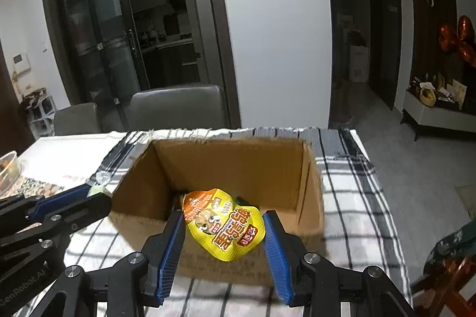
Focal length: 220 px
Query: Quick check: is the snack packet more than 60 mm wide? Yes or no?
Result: no
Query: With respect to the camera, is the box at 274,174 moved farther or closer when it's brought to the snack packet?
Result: closer
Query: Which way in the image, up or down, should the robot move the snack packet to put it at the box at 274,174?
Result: up
